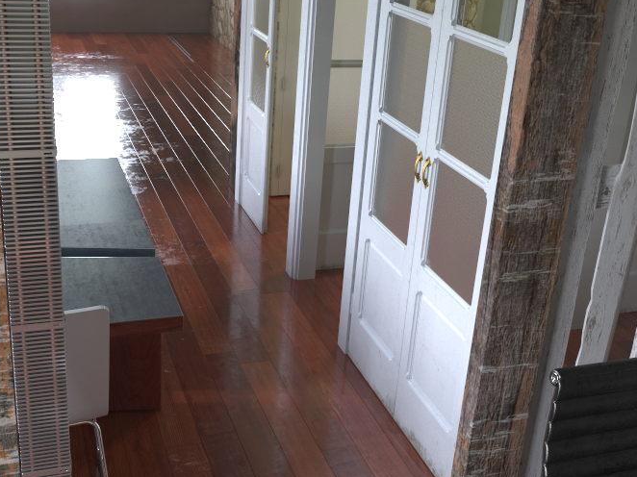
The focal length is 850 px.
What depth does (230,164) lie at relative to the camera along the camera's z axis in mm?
5876

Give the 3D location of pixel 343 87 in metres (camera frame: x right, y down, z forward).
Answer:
(0.13, -0.79, 4.42)

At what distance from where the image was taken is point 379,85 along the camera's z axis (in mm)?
3407

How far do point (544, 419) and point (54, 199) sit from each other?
1522mm

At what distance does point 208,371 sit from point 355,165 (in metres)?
1.11

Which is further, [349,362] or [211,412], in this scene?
[349,362]

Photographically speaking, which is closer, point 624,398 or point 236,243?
point 624,398

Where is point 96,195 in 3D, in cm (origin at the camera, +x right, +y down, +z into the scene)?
(-99, -19, 380)

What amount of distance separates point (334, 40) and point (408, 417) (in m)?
1.96

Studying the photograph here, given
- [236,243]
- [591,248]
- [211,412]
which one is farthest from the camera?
[236,243]

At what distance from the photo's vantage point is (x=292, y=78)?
18.1 feet

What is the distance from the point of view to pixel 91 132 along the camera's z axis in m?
6.91

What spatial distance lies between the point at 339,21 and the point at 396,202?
1321 millimetres

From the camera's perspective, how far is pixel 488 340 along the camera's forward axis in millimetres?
2238

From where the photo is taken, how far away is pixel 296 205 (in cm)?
450

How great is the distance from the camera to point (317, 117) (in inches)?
170

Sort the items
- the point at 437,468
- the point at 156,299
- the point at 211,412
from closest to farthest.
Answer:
the point at 156,299 → the point at 437,468 → the point at 211,412

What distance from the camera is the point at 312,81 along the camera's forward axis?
4.22 meters

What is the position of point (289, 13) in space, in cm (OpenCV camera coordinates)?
(-19, -142, 533)

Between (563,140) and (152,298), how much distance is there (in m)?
1.52

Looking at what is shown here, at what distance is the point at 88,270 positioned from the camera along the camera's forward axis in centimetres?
310

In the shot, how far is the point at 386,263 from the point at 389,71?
2.54 ft

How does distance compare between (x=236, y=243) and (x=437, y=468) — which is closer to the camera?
(x=437, y=468)
